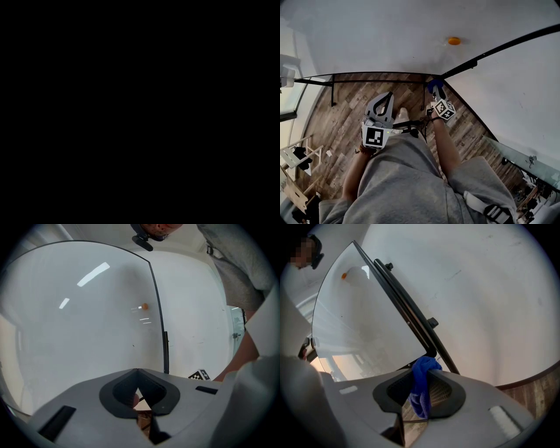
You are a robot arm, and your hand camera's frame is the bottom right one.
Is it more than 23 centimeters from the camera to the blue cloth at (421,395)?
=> No.
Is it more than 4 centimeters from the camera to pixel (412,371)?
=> Yes.
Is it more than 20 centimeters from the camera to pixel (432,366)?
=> No.
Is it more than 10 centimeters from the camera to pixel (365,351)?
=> Yes.
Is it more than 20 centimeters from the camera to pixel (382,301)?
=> No.
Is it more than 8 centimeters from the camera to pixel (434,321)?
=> Yes.
